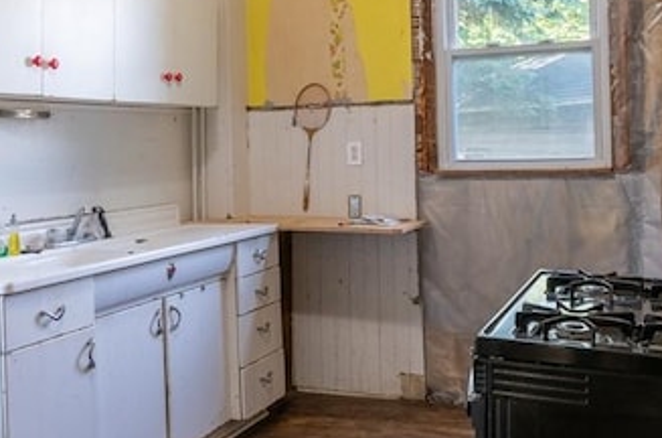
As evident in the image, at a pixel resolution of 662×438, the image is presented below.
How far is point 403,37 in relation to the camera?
3690 millimetres

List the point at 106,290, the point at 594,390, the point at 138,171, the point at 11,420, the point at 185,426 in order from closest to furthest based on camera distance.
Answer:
the point at 594,390 → the point at 11,420 → the point at 106,290 → the point at 185,426 → the point at 138,171

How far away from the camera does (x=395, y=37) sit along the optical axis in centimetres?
371

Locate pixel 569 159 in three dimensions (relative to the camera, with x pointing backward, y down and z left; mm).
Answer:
(-3460, -278, -1098)

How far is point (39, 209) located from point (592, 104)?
8.02ft

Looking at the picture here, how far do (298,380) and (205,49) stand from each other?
5.93 ft

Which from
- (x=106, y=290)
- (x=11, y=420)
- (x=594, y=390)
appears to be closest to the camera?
(x=594, y=390)

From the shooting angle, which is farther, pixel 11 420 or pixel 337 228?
pixel 337 228

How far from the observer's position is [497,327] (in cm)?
158

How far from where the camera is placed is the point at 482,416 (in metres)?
1.49

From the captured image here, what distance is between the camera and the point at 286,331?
4.07 meters

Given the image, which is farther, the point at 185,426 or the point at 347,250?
the point at 347,250

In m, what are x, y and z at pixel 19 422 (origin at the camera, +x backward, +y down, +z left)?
(-2.21, 0.59, 0.90)

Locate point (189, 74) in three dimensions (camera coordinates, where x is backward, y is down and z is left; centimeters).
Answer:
(-352, -69, 67)

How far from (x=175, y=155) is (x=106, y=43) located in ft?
3.27

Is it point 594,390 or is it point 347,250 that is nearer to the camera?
point 594,390

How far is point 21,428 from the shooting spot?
2219 mm

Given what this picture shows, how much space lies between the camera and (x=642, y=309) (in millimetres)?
1789

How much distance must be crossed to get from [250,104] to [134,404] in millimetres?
1846

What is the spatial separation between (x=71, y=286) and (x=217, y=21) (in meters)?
1.94

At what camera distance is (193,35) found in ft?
11.6

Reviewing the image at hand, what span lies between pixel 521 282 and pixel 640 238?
0.56 meters

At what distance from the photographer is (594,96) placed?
133 inches
